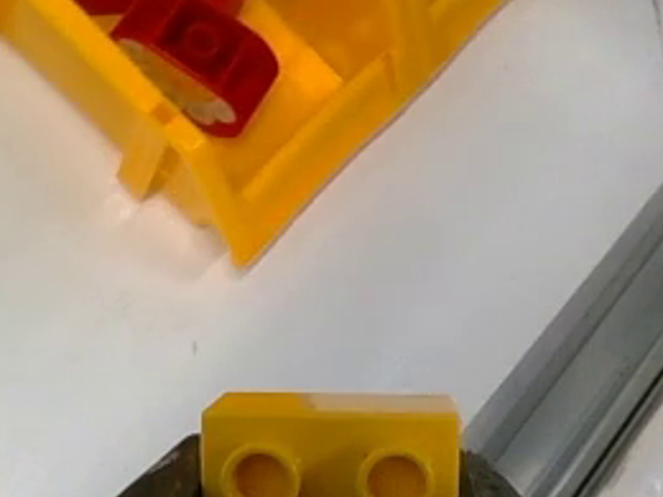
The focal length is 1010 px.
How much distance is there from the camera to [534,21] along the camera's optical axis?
51.3 centimetres

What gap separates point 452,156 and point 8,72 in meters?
0.197

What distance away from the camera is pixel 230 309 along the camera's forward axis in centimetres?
41.9

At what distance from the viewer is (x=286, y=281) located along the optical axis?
16.94 inches

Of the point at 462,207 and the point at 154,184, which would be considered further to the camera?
the point at 462,207

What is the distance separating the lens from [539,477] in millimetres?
451

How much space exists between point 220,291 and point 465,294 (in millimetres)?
113

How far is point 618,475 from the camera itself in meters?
0.454

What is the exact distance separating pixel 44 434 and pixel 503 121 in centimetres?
25.8

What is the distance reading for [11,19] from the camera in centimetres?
39.6

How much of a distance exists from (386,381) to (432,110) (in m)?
0.132

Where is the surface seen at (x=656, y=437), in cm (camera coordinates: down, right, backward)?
(9.0, 15.5, -46.5)

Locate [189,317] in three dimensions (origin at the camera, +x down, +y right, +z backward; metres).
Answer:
(0.029, -0.057, -0.412)

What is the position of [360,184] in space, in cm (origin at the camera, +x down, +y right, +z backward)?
(-2.7, 1.4, -45.5)

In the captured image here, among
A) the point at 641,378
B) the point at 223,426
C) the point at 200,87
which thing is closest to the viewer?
the point at 223,426

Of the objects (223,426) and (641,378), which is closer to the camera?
(223,426)

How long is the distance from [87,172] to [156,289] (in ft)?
0.181

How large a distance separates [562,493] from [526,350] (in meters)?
0.069

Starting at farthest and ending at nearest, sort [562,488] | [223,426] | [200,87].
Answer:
[562,488], [200,87], [223,426]

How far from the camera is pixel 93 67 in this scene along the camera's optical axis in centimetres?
35.1

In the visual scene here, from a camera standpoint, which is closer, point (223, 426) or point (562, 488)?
point (223, 426)

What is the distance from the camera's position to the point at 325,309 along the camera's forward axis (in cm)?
43.2

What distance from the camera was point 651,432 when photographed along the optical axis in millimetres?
465
